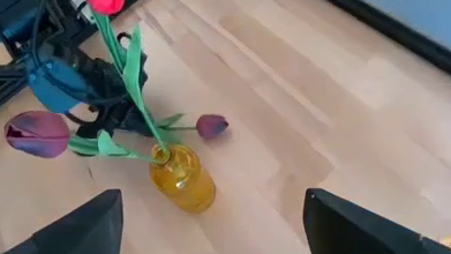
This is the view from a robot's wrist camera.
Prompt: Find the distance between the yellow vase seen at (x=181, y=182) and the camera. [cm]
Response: 46.3

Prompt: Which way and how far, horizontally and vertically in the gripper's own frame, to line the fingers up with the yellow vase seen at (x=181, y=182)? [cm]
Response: left by 0.8, then down by 15.3

